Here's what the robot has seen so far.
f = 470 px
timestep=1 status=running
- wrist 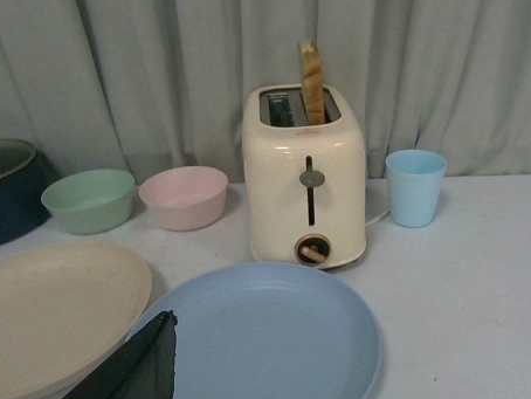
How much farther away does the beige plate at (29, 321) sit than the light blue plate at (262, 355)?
7.2 cm
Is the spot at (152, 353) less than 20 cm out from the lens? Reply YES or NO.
YES
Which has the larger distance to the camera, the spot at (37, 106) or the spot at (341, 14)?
The spot at (37, 106)
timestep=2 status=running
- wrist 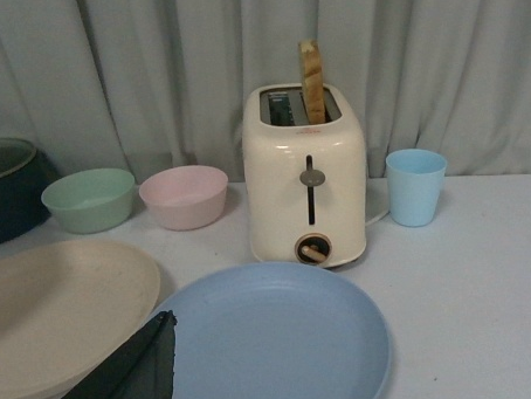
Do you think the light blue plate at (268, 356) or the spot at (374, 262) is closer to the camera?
The light blue plate at (268, 356)
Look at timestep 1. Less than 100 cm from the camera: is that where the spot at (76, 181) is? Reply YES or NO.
YES
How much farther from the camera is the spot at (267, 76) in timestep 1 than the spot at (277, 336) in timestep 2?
18.7 cm
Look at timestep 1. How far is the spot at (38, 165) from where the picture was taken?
68.1 cm
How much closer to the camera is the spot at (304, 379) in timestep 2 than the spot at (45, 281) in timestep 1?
15.8 cm
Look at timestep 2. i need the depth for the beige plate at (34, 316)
50.4 cm
